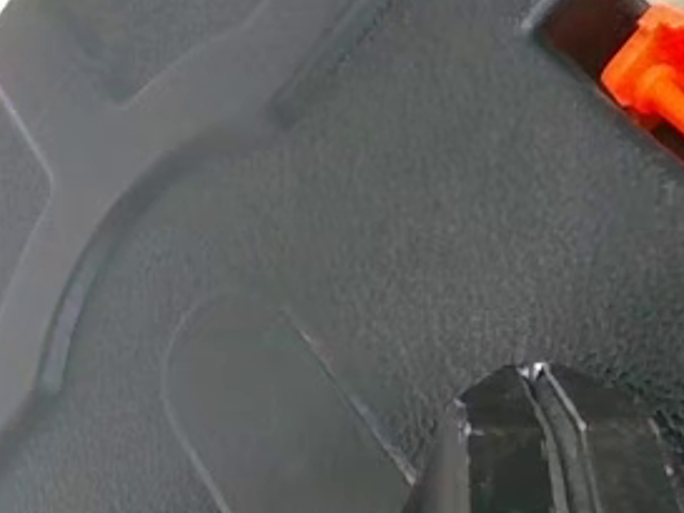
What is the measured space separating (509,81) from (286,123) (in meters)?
0.031

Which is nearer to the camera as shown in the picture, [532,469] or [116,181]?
[532,469]

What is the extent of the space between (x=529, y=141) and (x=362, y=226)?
0.87 inches

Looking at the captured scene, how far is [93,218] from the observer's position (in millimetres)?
143

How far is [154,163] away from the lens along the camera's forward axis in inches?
5.46

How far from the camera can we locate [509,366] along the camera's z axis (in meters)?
0.095

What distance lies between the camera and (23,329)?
0.145 meters

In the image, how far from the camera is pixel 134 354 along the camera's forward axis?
0.132 meters

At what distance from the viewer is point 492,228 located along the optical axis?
105mm

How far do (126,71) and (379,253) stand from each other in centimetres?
5.8

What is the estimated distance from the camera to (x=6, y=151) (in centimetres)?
16.4

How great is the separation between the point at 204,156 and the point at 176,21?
24mm

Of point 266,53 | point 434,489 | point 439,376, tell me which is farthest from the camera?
point 266,53

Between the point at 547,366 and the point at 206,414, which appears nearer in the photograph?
the point at 547,366

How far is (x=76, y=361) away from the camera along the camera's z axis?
139 millimetres

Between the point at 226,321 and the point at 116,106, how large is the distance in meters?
0.042

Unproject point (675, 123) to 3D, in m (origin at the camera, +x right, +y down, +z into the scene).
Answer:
(0.034, -0.014, 0.100)

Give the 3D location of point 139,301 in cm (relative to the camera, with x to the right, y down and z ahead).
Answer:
(-2.6, 0.6, 13.5)

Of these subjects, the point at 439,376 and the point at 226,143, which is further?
the point at 226,143

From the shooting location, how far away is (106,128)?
0.482ft

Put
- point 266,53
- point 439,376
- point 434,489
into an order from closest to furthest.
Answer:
point 434,489
point 439,376
point 266,53

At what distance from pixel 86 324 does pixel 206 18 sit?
0.045 meters

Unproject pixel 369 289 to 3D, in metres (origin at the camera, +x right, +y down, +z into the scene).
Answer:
(0.003, 0.004, 0.112)
